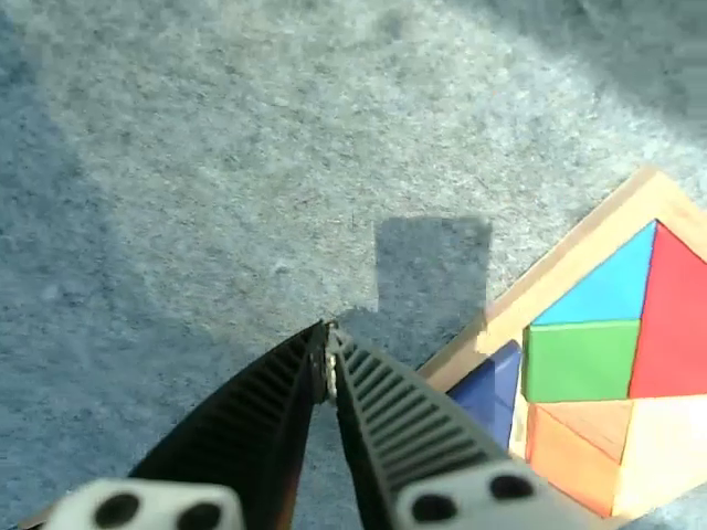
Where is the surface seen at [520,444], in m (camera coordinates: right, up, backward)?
(0.066, -0.071, -0.198)

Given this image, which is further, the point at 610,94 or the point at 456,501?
the point at 610,94

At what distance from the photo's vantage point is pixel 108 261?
0.568ft

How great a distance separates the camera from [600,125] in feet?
0.46

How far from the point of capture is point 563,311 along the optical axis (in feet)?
0.53

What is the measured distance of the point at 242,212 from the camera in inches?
6.34

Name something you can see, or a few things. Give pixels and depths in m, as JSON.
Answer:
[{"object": "tray", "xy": [574, 248], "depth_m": 0.151}]

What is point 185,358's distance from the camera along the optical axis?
194 mm

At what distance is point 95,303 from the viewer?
0.18m

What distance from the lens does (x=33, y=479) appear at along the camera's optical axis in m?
0.24

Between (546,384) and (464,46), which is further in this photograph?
(546,384)

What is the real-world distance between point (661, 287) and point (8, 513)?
0.31 metres

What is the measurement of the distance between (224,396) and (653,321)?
0.446 ft

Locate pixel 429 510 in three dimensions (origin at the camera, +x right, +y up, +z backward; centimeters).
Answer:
(1.1, -3.6, -7.3)

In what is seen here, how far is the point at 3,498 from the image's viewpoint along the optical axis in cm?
24.7

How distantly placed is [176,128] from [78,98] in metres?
0.03

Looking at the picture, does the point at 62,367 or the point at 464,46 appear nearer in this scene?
the point at 464,46

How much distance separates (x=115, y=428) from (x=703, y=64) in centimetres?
24.6
